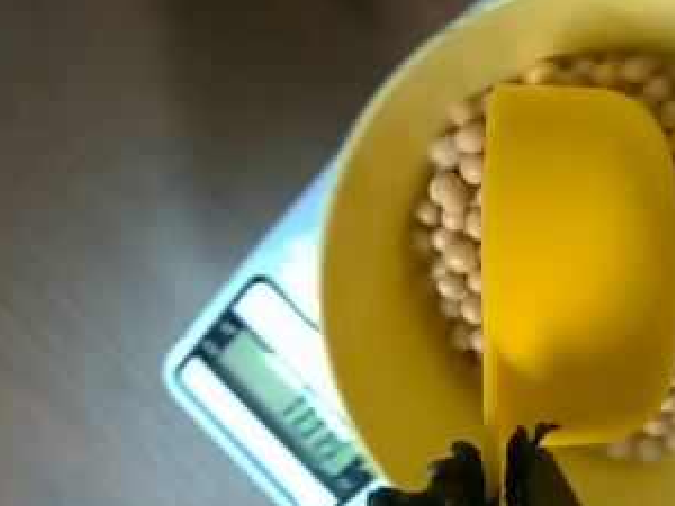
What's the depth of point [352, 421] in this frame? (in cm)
Around 14.6 cm.
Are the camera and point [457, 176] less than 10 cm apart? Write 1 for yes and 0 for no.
0
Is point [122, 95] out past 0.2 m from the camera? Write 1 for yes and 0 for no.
1
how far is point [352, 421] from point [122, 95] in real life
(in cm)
Around 15.1 cm.
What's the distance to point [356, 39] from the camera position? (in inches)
Around 8.5 in.
